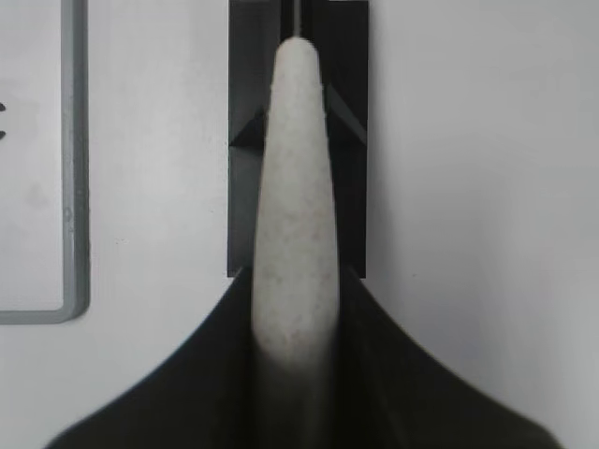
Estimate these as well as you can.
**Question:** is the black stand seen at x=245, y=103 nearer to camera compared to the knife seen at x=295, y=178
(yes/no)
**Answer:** No.

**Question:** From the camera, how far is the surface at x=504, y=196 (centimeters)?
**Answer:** Looks like 26.5 cm.

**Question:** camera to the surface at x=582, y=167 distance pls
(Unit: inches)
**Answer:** Looks like 10.4 in.

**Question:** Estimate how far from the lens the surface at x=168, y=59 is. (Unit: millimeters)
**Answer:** 262 mm from the camera.

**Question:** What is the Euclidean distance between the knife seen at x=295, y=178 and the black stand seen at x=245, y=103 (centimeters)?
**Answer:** Estimated: 16.8 cm.

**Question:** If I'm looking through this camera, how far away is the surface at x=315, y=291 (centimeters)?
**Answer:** Estimated at 9.3 cm.

